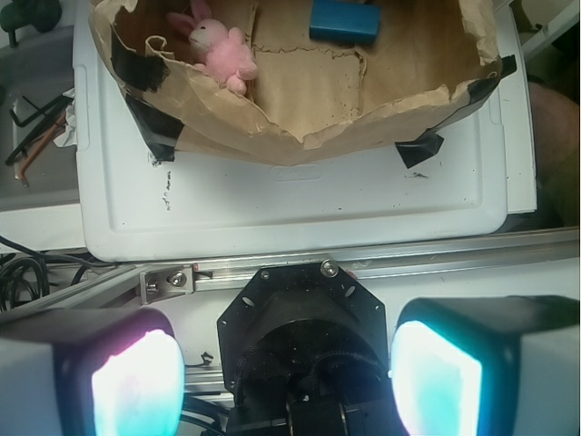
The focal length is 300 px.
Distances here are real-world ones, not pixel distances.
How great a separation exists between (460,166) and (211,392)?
329mm

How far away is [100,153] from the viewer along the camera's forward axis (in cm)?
29.4

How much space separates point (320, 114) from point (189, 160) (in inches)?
5.43

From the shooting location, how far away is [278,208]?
0.291 metres

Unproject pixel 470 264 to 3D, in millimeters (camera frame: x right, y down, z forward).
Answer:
(188, 41, 281)

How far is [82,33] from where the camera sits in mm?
295

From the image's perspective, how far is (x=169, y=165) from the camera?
0.296 meters

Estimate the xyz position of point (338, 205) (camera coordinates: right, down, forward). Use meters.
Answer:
(0.060, -0.016, 0.289)

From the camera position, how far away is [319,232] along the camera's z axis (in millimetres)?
287

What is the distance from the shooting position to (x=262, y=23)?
0.288 meters

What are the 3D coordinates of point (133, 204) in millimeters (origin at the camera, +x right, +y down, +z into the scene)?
(-141, -17, 295)

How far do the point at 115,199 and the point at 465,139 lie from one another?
35.4cm

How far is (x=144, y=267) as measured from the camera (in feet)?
0.940

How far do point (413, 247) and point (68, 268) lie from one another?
345mm

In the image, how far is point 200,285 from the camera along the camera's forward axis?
0.287m

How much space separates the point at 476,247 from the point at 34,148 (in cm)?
46.8

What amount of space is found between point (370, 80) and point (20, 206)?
390 mm

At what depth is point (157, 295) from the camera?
11.21 inches
